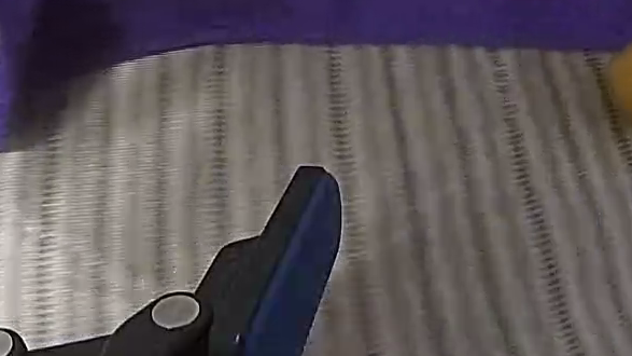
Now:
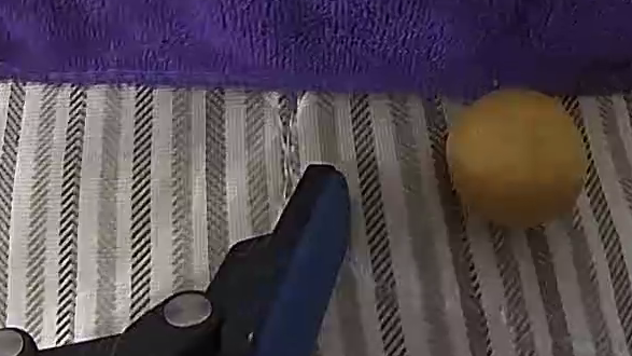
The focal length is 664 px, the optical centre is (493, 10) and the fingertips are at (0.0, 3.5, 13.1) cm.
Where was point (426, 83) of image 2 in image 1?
[585, 39]
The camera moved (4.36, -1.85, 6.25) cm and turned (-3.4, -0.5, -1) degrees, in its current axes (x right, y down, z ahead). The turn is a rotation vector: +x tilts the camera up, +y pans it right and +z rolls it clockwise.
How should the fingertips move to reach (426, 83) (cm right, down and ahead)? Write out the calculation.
Match in image 1: (585, 39)
Lens distortion: small
With the camera's turn undone = (585, 39) rotated by (3.4, 0.5, 1) degrees = (591, 1)
Disparity in x = 591 - 426 = 165 px
Pixels from centre = 591 - 493 = 98 px
Depth = (focal length * move right - pixels from centre * move ahead) / disparity = (664 * 4.36 - 98 * 6.25) / 165 = (2895.04 - 612.5) / 165 = 2282.54 / 165 = 13.8 cm
Right of the camera = (x - centre x) * depth / focal length = (426 - 493) * 13.8 / 664 = -1.4 cm
Down from the camera = (y - centre y) * depth / focal length = (83 - 10) * 13.8 / 664 = 1.5 cm
From the fingertips = (right, down, depth) - fingertips = (-1.4, 1.5, 13.8) - (0.0, 3.5, 13.1) = (-1.4, -2.0, 0.7) cm
Between the fingers? maybe
